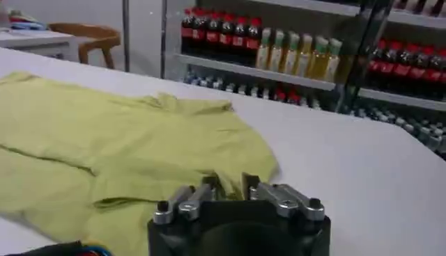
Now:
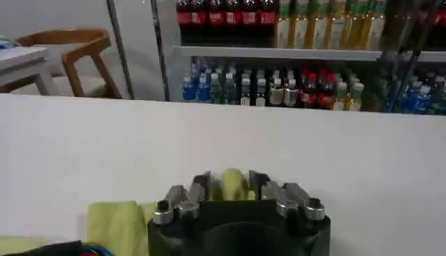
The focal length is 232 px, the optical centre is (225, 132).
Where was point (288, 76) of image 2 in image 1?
[263, 92]
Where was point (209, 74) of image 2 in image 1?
[199, 81]
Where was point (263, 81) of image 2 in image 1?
[243, 93]
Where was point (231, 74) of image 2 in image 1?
[217, 83]
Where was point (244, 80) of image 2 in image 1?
[227, 90]
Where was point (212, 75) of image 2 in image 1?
[202, 82]
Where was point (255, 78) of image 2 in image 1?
[237, 90]
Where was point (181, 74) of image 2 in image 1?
[177, 77]
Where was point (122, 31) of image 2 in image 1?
[131, 35]
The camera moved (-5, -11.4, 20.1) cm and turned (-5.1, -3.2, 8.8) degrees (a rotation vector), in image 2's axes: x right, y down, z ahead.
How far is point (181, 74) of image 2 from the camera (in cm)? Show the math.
In image 1: (177, 77)
Lens distortion: small
Without the rotation = (177, 77) rotated by (5.1, 3.2, -8.8) degrees = (180, 63)
Disparity in y = 63 − 74 = -11 px
Pixels from centre = 63 − 132 = -69 px
Depth = (focal length × move down − pixels from centre × move ahead) / disparity = (232 × (-11.4) − (-69) × 20.1) / (-11) = (-2644.8 − (-1386.9)) / (-11) = -1257.9 / (-11) = 114.4 cm
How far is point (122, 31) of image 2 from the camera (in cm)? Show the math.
In image 1: (131, 35)
Lens distortion: small
Without the rotation = (131, 35) rotated by (5.1, 3.2, -8.8) degrees = (127, 28)
Disparity in x = 127 − 122 = 5 px, too small to triangulate
Depth ≈ 166.1 cm
